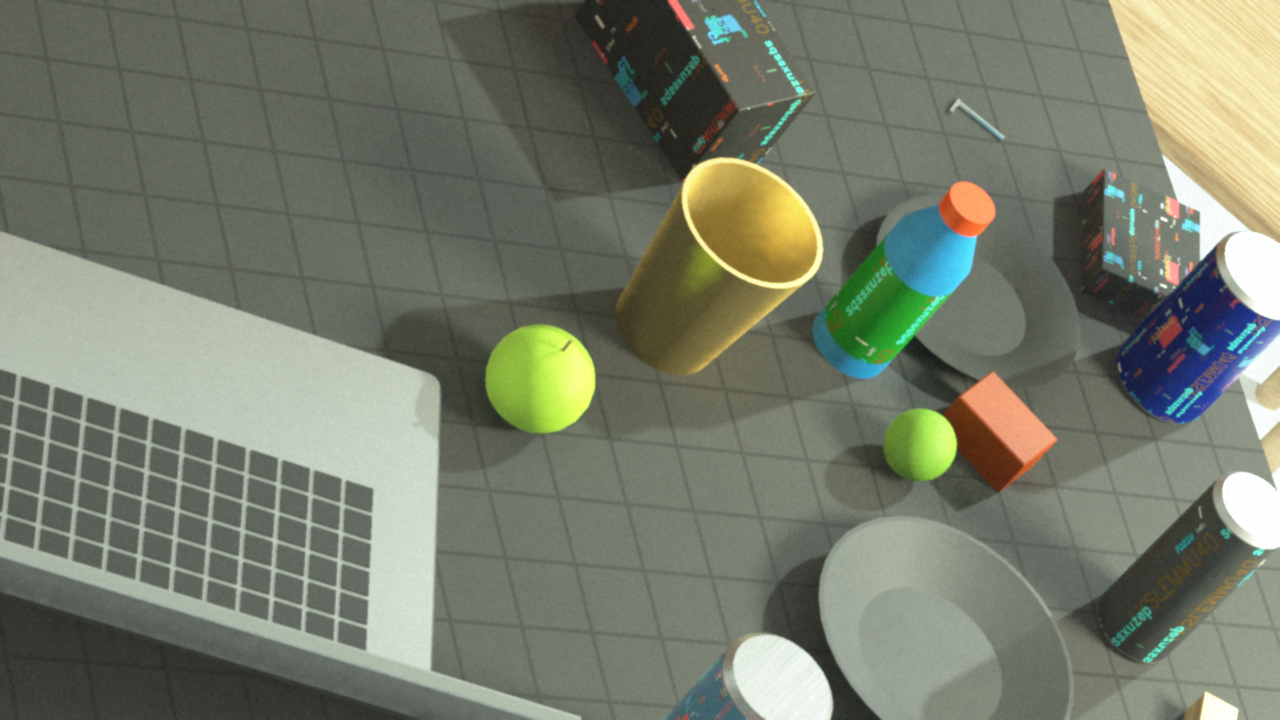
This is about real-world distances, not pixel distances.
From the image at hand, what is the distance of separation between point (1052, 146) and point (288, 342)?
0.648m

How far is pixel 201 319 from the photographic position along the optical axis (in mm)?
2679

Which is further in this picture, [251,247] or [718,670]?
[251,247]

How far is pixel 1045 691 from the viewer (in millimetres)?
2822

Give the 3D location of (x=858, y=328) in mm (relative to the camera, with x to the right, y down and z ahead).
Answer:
(129, -19, 2896)

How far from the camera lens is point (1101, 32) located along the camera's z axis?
10.608 ft

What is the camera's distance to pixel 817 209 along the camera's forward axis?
2.995m

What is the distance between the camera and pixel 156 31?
2810 millimetres

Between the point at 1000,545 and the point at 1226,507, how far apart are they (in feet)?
0.509

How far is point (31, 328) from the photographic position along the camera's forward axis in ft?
8.584

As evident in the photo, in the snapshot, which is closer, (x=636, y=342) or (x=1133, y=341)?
(x=636, y=342)

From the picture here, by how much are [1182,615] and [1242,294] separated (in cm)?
21.5

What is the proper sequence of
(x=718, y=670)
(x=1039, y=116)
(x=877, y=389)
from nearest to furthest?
1. (x=718, y=670)
2. (x=877, y=389)
3. (x=1039, y=116)

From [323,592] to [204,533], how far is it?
0.072m

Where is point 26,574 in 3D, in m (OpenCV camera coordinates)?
(-0.295, 0.103, 2.356)

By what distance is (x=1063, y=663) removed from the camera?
2834 millimetres

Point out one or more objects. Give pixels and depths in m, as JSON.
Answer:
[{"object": "laptop", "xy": [223, 486], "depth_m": 2.615}, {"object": "bottle", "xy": [902, 282], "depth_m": 2.862}]

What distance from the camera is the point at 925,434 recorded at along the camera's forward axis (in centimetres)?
286.4
